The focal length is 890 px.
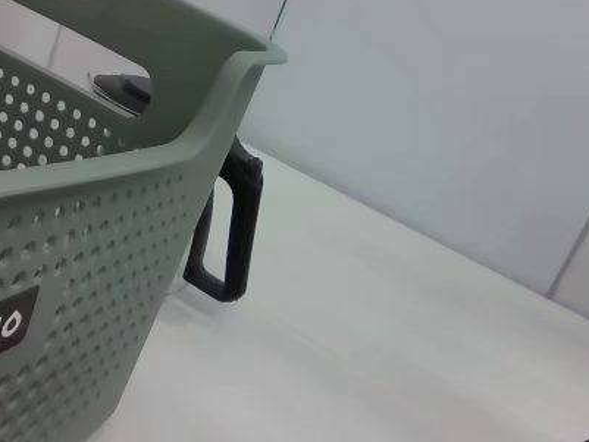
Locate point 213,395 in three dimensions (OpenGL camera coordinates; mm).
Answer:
(-44, -96, -492)

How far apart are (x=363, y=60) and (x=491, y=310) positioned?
0.317 metres

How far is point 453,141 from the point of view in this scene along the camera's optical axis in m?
0.955

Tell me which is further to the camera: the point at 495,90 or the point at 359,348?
the point at 495,90

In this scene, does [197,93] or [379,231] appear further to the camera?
[379,231]

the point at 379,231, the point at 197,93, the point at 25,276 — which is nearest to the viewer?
the point at 25,276

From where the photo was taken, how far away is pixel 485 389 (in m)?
0.655

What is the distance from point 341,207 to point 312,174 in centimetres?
9.4

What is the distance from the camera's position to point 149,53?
423 mm

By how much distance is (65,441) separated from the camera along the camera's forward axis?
14.47 inches

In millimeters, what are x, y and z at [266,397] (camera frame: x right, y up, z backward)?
(-16, -101, -515)

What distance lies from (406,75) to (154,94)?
1.899 ft

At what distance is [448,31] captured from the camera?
0.942 meters

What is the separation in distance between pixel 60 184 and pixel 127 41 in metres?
0.201

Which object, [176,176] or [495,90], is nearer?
[176,176]

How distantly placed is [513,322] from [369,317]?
190 millimetres

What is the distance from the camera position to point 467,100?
94.3 cm

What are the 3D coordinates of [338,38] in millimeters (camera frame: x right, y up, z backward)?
(49, 202, -987)

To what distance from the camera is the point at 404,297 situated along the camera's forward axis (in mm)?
764

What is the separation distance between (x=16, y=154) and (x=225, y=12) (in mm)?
461

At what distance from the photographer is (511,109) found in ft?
3.046

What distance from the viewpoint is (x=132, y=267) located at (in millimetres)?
342

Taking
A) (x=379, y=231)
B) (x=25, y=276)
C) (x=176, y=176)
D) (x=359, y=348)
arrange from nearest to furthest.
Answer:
(x=25, y=276), (x=176, y=176), (x=359, y=348), (x=379, y=231)
